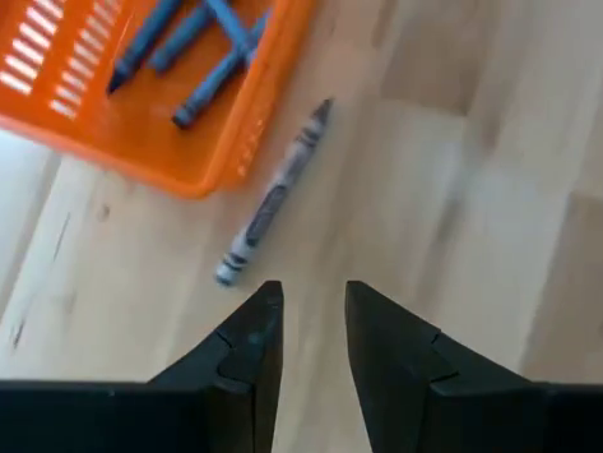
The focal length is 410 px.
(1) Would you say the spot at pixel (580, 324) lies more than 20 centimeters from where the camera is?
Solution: no
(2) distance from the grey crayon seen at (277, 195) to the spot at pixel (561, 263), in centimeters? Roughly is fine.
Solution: Roughly 11 centimeters.
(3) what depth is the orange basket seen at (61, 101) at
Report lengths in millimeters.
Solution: It's about 182 millimeters away.
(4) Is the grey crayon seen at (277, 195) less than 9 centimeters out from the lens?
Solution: no
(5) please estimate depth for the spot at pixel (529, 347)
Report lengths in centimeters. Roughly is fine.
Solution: Maybe 16 centimeters.
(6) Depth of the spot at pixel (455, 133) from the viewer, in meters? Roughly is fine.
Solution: It's 0.17 meters away.
